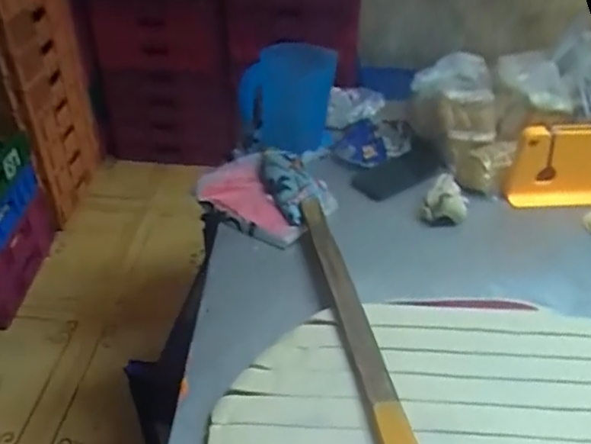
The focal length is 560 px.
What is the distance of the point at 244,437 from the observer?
631mm

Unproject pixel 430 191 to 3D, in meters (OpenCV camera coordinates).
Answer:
(0.236, -0.053, 0.989)

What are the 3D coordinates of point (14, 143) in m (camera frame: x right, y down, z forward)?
(-0.863, -0.239, 1.711)

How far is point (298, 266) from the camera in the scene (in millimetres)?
850

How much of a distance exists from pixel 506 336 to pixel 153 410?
68.0 cm

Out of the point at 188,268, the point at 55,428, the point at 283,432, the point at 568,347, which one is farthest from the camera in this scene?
the point at 188,268

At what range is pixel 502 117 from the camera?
3.564 ft

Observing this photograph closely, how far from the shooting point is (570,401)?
0.686 meters

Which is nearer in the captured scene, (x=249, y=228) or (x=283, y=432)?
(x=283, y=432)

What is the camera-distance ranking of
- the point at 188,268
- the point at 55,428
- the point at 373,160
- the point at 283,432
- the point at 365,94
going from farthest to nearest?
the point at 188,268 > the point at 55,428 > the point at 365,94 > the point at 373,160 > the point at 283,432

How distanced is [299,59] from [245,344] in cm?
55.2

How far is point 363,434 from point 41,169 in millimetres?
1670

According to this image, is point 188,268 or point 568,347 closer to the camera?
point 568,347

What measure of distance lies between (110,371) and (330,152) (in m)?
0.914

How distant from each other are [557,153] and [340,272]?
0.458 m

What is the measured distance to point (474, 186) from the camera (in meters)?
1.012

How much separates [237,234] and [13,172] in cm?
113.5

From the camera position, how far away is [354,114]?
1.249 meters

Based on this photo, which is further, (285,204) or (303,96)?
(303,96)

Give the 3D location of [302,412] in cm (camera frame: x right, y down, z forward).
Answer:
(0.8, 22.1, 65.5)

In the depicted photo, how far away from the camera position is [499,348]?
29.55 inches

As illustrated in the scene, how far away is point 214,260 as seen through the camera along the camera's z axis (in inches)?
34.94

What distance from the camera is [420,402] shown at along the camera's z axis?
0.678 m
